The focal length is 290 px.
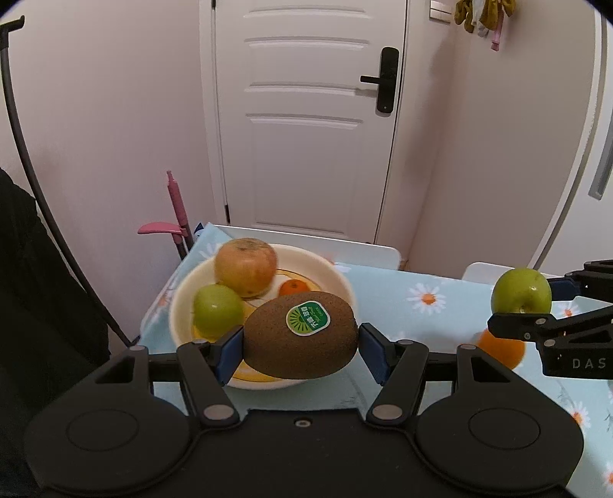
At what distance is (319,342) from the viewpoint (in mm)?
131

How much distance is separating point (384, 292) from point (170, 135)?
97.0cm

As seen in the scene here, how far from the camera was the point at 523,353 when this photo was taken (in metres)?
0.242

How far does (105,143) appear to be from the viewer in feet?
1.984

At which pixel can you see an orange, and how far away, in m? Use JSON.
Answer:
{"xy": [500, 349], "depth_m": 0.246}

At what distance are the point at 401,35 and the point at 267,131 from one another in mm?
700

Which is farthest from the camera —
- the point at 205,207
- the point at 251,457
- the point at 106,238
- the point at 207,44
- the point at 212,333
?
the point at 205,207

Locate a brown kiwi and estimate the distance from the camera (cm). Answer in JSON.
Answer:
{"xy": [303, 339], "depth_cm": 13.0}

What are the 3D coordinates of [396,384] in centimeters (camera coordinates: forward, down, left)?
(7.3, 3.4, -2.6)

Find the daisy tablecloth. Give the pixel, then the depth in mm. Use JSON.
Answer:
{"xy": [414, 314], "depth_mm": 334}

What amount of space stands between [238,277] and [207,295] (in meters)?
0.042

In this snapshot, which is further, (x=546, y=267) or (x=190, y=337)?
(x=546, y=267)

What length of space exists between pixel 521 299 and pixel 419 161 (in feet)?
3.626

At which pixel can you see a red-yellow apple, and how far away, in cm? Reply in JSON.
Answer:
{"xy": [245, 266], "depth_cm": 30.0}

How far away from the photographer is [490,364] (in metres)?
0.077

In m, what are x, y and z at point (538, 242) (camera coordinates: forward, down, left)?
(0.391, -0.042, -0.432)

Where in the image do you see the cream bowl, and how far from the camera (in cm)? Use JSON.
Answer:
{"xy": [337, 274], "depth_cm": 33.7}

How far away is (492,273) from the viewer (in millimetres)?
362

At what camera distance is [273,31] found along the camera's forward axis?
0.840 meters

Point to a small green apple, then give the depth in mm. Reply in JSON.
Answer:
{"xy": [217, 310], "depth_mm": 270}

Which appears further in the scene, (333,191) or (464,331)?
(333,191)

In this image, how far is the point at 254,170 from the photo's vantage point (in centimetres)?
126.8

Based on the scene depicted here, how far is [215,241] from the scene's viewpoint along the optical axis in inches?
14.98
